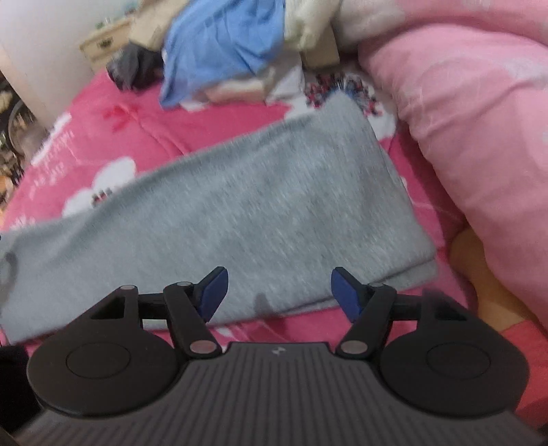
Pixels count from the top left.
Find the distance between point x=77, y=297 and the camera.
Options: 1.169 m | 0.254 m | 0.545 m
0.254 m
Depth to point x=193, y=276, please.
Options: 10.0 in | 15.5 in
10.0 in
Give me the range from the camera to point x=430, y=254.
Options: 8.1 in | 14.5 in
8.1 in
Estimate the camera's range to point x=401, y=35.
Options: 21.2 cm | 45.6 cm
21.2 cm
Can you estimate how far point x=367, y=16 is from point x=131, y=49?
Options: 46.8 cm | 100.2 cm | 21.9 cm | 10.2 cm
46.8 cm
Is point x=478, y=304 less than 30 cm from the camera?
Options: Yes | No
Yes
